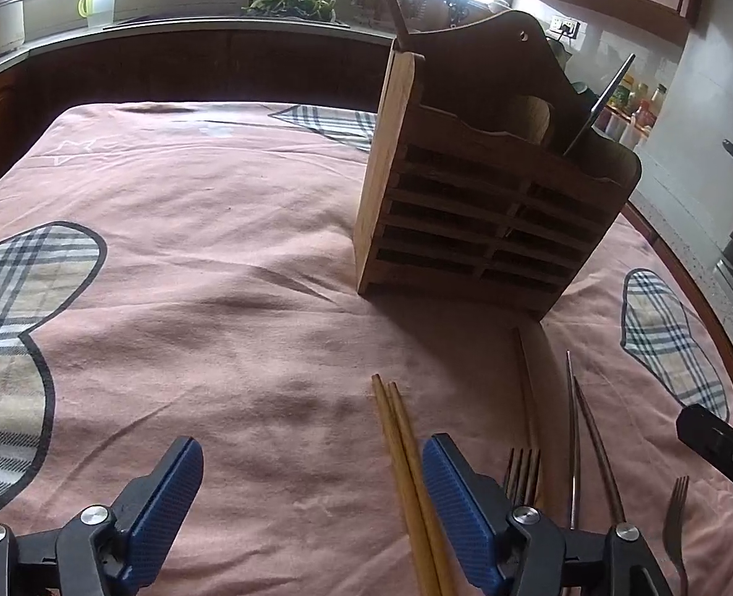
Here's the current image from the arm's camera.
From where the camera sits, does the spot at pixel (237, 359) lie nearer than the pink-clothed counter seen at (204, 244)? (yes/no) yes
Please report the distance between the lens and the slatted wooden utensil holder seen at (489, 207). Depth: 19.1 centimeters.
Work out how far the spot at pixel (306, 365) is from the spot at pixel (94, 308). approx 11.8 centimeters
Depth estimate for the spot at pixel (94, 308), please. It's roughly 16.4 centimeters from the lens.
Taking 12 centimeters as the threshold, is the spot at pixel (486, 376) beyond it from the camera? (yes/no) yes
